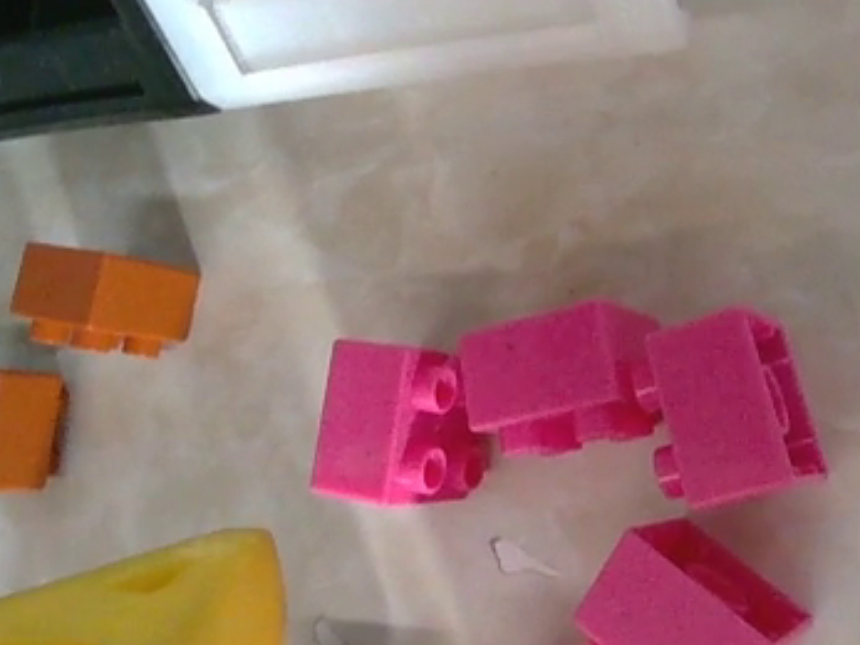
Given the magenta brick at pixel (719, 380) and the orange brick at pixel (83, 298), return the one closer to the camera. Between the magenta brick at pixel (719, 380) and the orange brick at pixel (83, 298), the one that comes first in depth is the magenta brick.
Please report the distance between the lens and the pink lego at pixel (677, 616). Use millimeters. The camera is separated from the pink lego at pixel (677, 616) by 163 mm.
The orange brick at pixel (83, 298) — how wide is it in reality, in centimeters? For the orange brick at pixel (83, 298), the width is 2.4 cm.
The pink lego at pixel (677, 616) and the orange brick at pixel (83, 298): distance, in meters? The pink lego at pixel (677, 616) and the orange brick at pixel (83, 298) are 0.164 m apart.
